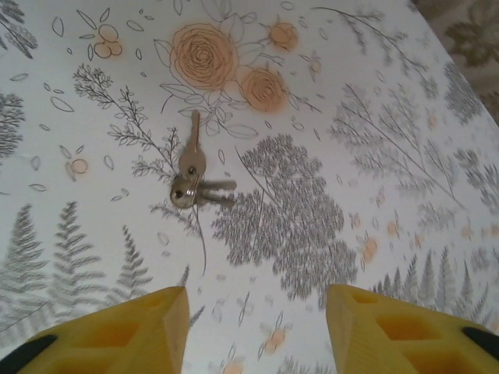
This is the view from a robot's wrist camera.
Q1. from the fingertips, is the key at (192, 159) under 20 cm away
A1. Yes.

